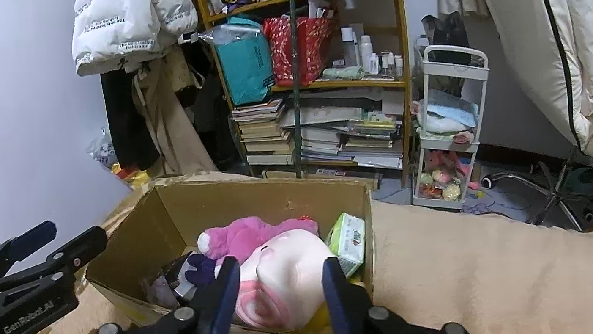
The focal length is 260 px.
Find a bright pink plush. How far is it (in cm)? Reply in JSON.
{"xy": [252, 234], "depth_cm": 21.8}
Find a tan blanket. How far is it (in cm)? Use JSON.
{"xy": [472, 276], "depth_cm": 22.8}
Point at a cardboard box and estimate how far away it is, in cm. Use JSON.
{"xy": [181, 213], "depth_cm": 30.6}
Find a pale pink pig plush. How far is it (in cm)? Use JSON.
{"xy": [282, 280], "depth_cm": 13.9}
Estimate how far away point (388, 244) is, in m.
0.300
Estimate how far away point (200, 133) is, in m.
1.115
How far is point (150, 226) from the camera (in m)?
0.283
